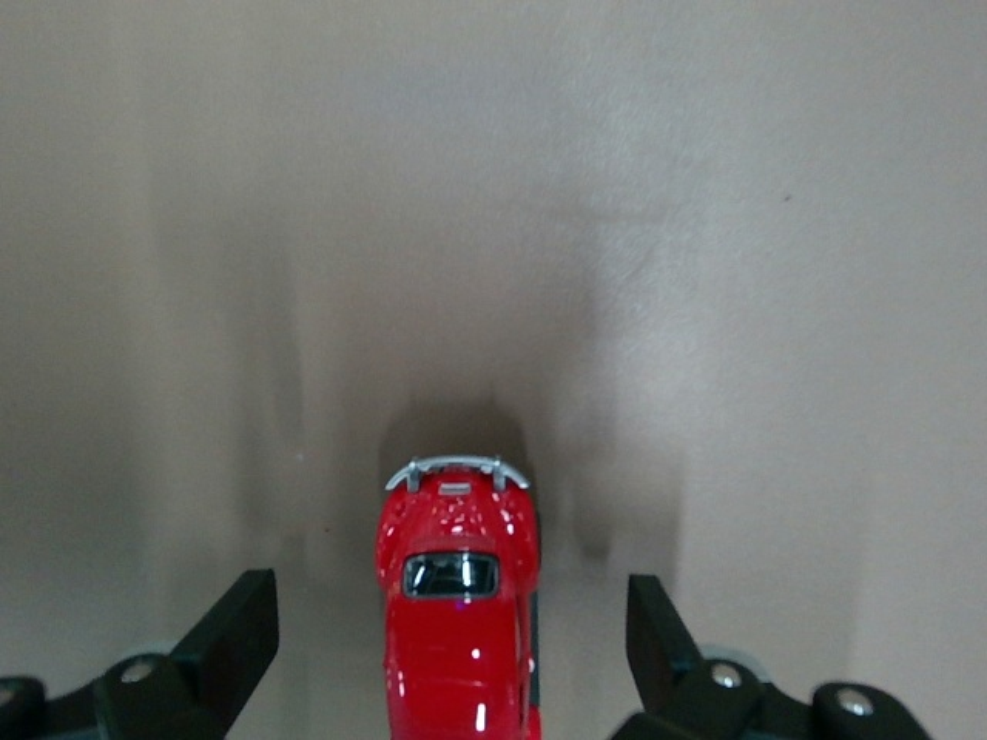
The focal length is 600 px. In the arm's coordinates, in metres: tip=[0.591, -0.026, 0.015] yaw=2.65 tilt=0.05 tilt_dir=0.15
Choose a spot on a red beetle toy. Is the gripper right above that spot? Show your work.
Red beetle toy: pixel (458, 618)
Spot straight below the gripper: (457, 589)
Gap right in the image: about 0.003 m
Gap up in the image: about 0.004 m
Image right, in the arm's axes = (cos(yaw), sin(yaw)) = (cos(2.65), sin(2.65)) = (-0.882, 0.472)
Image up, in the arm's axes = (-sin(yaw), cos(yaw)) = (-0.472, -0.882)
Move = gap right * image right + gap up * image up = 0.003 * (-0.882, 0.472) + 0.004 * (-0.472, -0.882) = (-0.005, -0.002) m
Target = tip + move = (0.591, -0.026) + (-0.005, -0.002) = (0.586, -0.028) m
Distance to move = sqrt((-0.005)^2 + (-0.002)^2) = 0.005 m
Lined up (within 0.02 m)? 0.005 < 0.02, so yes
